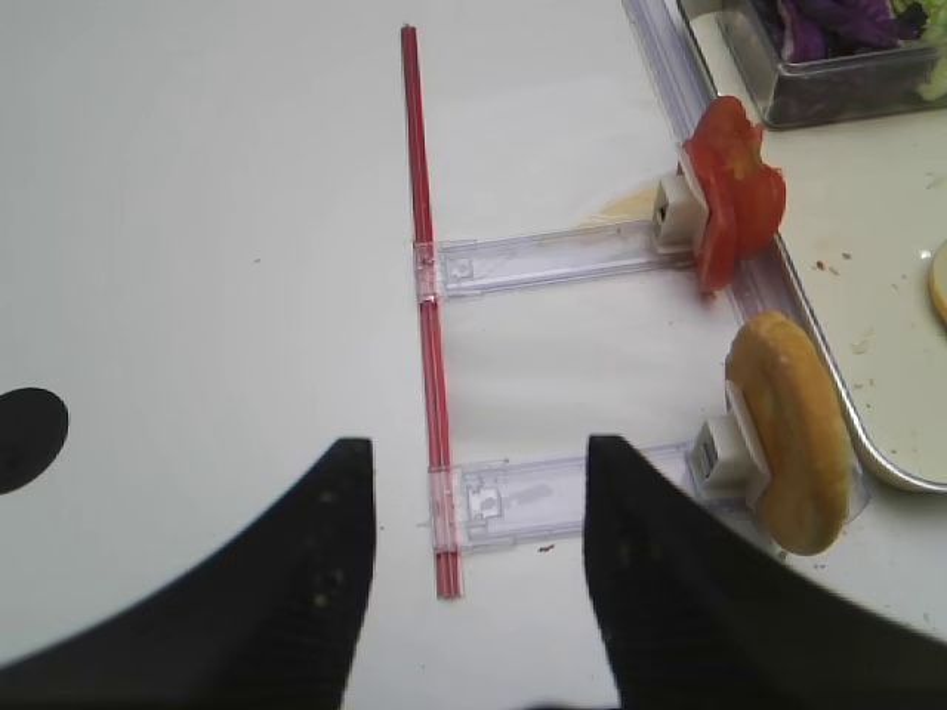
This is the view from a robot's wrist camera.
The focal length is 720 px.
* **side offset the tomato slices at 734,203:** Right by 0.13 m.
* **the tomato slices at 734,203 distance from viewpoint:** 0.36 m.
